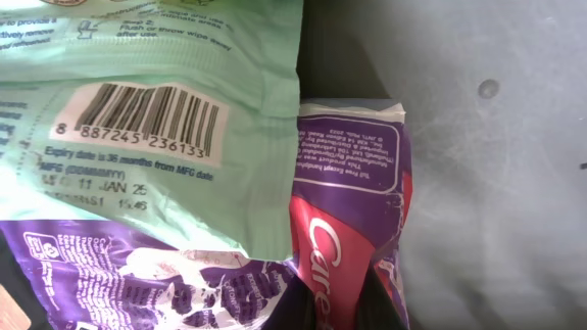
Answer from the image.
Say whether the arm needs to shift left or right to align with the pale green printed packet seen at 150,86.
Answer: left
Would the jaws have to travel up or down in the wrist-cam image to be aimed directly at the pale green printed packet seen at 150,86?
Answer: up
